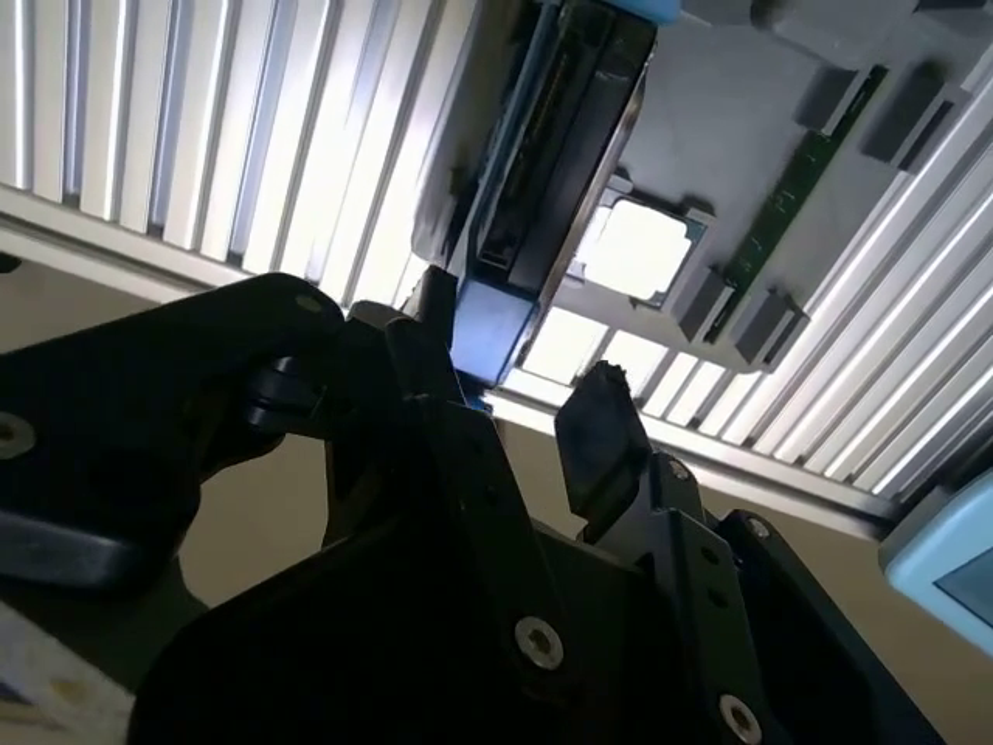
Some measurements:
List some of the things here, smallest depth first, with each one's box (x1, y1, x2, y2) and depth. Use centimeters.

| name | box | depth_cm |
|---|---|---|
| green circuit board | [706, 65, 887, 341] | 26.5 |
| light blue device | [880, 472, 993, 657] | 37.4 |

